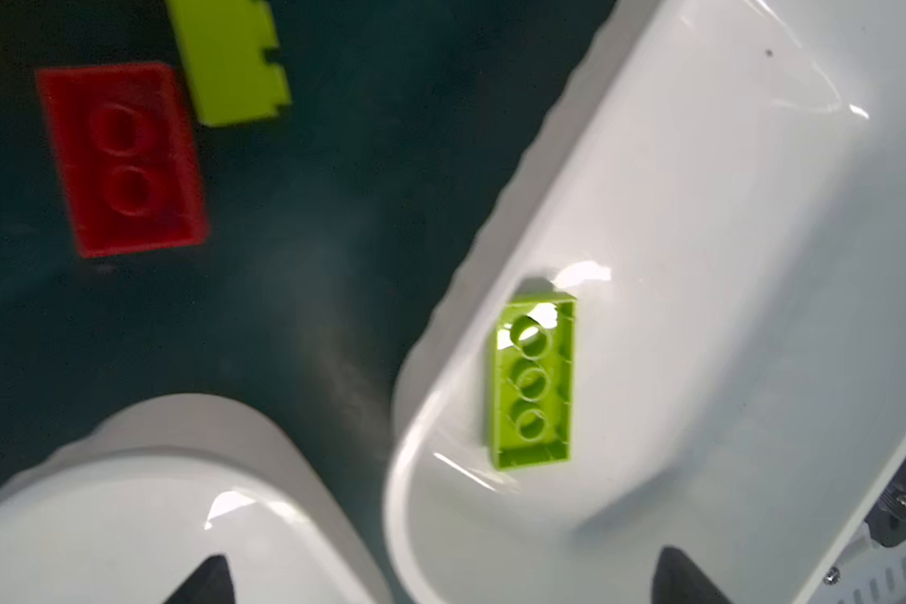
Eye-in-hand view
1. Suppose the hollow-side-up green lego seen at <533, 332> stays put and the red lego seen at <122, 135> is blown away from it. Would the red lego seen at <122, 135> drift to the right in the photo?
No.
2. After a quarter turn clockwise of the image, which of the red lego seen at <122, 135> or the hollow-side-up green lego seen at <533, 332> lies closer to the right edge?
The red lego.
3. To crop this photo so the red lego seen at <122, 135> is cut out but the hollow-side-up green lego seen at <533, 332> stays in, which side should be trimmed: right or left?
Left.
